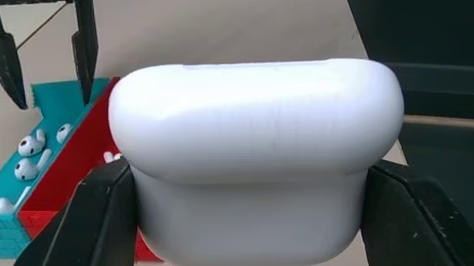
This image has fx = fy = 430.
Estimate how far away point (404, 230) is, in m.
0.075
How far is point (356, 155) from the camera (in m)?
0.073
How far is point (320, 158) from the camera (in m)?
0.073
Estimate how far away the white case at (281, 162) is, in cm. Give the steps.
Actual span ≈ 4.4 cm
Edge pixels: (132, 169), (378, 159)
Span in pixels = √((378 − 132)² + (169 − 159)²) = 246 px
Distance from the camera = focal length × actual span / span in pixels = 430 × 4.4 / 246 = 7.7 cm
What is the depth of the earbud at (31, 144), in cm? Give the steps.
Actual span ≈ 2.0 cm
Edge pixels: (19, 153), (44, 136)
Span in pixels = √((44 − 19)² + (153 − 136)²) = 30 px
Distance from the camera = focal length × actual span / span in pixels = 430 × 2.0 / 30 = 28.7 cm
